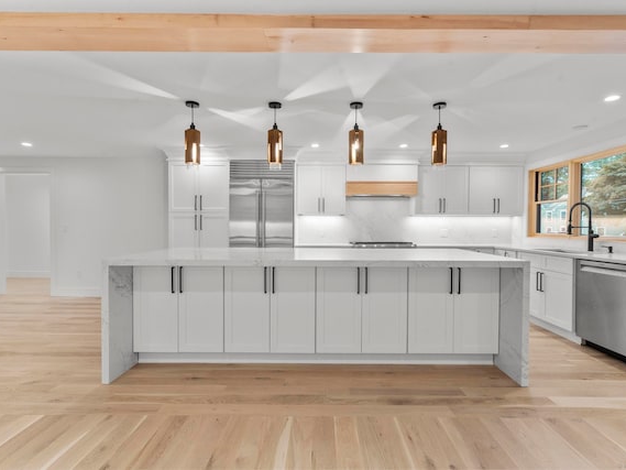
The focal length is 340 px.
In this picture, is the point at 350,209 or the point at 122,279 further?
the point at 350,209

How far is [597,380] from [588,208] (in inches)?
86.0

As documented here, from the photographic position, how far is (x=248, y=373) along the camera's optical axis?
268 cm

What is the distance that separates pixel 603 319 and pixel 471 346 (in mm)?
1382

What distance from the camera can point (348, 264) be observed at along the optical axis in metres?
2.52

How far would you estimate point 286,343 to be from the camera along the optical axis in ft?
9.14

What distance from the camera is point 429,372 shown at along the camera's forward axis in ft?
8.77

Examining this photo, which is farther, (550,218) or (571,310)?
(550,218)

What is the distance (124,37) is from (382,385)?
8.91ft

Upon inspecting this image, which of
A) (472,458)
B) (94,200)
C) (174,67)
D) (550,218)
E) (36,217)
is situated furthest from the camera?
(36,217)

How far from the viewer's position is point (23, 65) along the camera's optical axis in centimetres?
252

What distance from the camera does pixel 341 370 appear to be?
2.73 metres

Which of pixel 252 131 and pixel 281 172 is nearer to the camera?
pixel 252 131

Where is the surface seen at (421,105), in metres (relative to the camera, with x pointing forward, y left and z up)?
(3.18, -1.02, 1.22)

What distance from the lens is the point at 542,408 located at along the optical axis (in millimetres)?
2136

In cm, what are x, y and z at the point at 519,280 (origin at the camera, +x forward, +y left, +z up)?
(248, -153, -33)

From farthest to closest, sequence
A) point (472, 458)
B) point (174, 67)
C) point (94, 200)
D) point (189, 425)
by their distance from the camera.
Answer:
point (94, 200), point (174, 67), point (189, 425), point (472, 458)

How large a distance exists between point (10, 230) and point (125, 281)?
7472 millimetres

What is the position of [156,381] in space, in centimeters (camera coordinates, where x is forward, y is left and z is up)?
(257, 115, -108)

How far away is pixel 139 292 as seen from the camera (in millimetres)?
2808

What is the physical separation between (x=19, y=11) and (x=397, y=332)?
3125mm

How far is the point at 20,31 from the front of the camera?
1.89 metres

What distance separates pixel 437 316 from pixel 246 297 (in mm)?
1546
